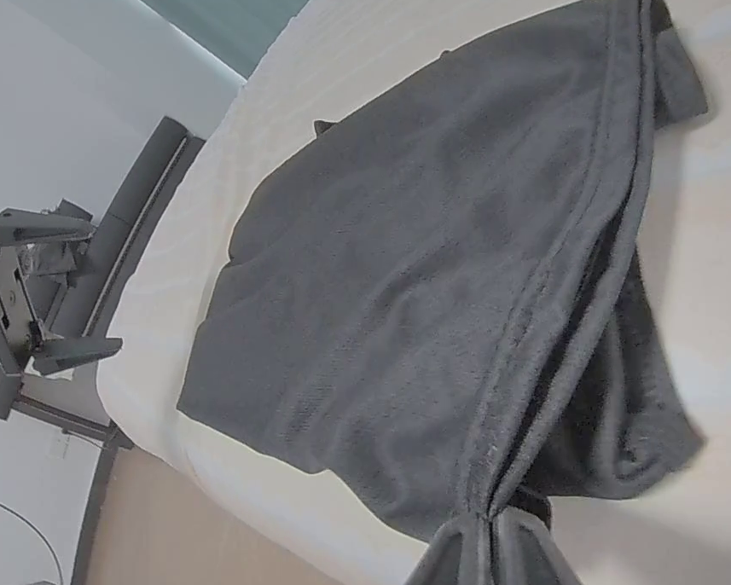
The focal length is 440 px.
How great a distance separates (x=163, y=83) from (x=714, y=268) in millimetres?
2615

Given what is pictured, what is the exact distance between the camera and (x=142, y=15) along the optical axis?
206.6 cm

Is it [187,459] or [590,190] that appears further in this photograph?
[187,459]

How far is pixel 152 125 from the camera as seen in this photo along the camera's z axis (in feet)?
7.205

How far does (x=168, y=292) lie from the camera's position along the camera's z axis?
1.890 ft

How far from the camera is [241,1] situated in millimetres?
1915

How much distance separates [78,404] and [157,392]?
2.191 meters

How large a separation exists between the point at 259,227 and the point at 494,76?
0.183m

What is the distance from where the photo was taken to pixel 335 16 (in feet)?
2.263

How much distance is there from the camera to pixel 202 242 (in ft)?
1.781

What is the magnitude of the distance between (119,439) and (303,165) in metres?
2.519

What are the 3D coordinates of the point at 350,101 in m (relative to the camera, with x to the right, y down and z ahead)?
(-0.018, -0.172, 0.387)

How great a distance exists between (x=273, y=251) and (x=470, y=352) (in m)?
0.174

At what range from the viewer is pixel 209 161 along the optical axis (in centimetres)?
81.1

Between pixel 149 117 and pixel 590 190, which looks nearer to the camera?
pixel 590 190

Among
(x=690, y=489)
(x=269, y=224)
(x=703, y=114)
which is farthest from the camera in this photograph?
(x=269, y=224)

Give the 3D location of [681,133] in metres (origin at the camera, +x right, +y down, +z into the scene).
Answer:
(0.106, -0.056, 0.120)

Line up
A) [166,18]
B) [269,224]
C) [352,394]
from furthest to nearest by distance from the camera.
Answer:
[166,18]
[269,224]
[352,394]

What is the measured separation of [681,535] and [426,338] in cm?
9.8

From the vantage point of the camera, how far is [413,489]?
0.426 ft

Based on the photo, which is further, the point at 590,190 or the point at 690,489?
the point at 590,190

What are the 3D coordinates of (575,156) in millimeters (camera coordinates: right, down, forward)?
(69, -46, 133)

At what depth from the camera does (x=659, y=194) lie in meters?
0.118
